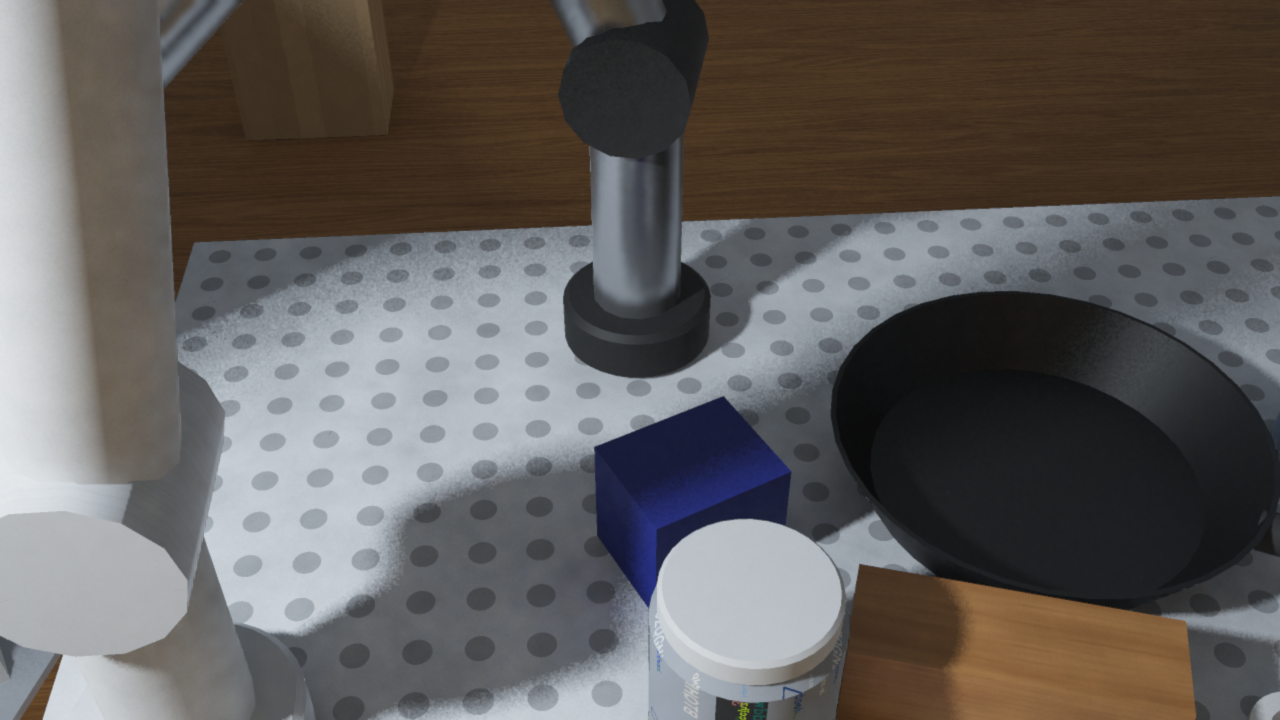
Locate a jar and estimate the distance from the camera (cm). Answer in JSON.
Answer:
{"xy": [747, 627], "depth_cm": 52.5}

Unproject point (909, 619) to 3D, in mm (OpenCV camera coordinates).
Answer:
(125, 121, 600)

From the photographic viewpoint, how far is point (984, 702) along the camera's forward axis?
0.588m

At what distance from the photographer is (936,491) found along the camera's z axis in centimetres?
72.9

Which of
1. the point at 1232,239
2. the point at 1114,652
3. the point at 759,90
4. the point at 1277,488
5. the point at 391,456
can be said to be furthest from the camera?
the point at 759,90

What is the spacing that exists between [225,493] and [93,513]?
0.989ft

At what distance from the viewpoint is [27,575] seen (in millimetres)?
452

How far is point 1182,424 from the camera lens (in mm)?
756

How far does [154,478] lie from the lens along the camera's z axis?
1.519 ft

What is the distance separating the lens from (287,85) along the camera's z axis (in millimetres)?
2382

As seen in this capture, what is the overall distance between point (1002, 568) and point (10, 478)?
482mm

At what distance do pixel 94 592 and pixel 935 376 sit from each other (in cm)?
51.3

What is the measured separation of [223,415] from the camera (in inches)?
20.68

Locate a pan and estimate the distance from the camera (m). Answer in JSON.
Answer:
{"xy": [1055, 449], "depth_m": 0.754}

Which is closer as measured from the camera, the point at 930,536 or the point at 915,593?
the point at 915,593

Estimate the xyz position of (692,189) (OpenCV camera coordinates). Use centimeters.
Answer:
(9.5, -30.9, 233.2)

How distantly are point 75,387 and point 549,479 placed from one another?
1.168ft

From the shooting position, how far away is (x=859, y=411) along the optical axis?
2.464ft

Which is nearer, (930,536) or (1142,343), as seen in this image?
(930,536)
